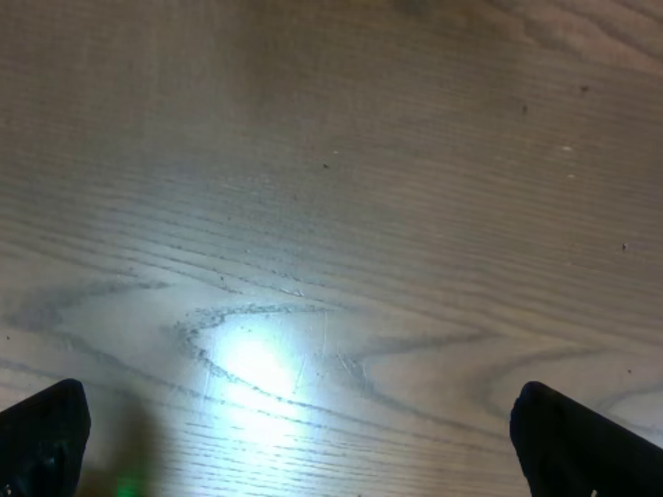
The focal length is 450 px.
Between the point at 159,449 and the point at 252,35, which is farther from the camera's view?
the point at 159,449

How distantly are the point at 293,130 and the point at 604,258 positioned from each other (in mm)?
222

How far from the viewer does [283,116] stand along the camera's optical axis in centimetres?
25.8

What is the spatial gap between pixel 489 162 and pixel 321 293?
0.132 meters

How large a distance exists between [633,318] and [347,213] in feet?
0.711

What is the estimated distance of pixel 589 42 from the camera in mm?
273

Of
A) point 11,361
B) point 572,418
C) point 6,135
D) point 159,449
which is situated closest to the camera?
point 572,418

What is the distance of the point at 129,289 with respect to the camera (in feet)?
0.890

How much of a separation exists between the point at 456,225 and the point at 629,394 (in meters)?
0.191

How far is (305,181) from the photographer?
27.0 centimetres

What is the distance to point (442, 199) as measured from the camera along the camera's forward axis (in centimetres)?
28.5

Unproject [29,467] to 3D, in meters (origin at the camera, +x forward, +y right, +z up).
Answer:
(0.076, -0.055, -0.040)

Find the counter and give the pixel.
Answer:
(294,207)

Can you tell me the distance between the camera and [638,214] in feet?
1.002

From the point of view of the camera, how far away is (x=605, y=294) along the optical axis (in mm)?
318

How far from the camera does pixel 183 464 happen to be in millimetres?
309

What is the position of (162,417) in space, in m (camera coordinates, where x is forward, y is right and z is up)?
(0.297, -0.116, -0.116)

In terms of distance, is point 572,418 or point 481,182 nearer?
point 572,418
